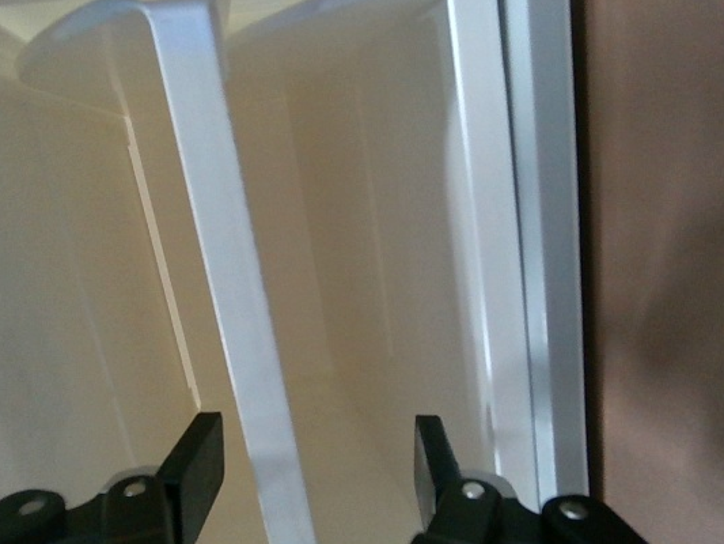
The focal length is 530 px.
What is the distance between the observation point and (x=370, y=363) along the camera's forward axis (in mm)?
339

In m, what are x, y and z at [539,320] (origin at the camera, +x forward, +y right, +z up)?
(0.142, 0.047, -0.013)

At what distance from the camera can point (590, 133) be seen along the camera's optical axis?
5.18 inches

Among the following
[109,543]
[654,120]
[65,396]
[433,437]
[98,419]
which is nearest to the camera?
[109,543]

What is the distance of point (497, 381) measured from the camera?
150mm

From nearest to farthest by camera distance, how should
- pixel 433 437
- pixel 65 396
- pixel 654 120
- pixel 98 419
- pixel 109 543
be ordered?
1. pixel 109 543
2. pixel 654 120
3. pixel 433 437
4. pixel 65 396
5. pixel 98 419

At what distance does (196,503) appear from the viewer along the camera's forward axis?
13.3 cm

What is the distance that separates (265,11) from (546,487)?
15.5 cm

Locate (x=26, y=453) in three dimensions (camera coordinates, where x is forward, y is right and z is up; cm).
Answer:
(13.2, -8.5, -4.6)

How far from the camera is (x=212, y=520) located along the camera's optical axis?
12.60 inches

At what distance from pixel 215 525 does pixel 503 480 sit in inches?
9.13

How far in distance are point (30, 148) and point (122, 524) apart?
0.450 feet

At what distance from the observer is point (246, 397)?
0.412 ft

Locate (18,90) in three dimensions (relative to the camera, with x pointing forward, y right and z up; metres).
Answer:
(0.173, -0.117, 0.061)

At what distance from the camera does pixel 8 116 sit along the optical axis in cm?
16.2

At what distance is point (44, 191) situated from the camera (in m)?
0.182

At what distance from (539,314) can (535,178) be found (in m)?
0.036

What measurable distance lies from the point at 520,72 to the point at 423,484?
10.8cm

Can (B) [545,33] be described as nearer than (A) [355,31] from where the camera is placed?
Yes

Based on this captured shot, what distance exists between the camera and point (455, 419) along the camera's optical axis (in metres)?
0.188

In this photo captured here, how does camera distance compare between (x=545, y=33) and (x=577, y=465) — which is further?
(x=577, y=465)

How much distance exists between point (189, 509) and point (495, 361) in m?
0.088

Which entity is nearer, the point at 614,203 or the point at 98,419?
the point at 614,203
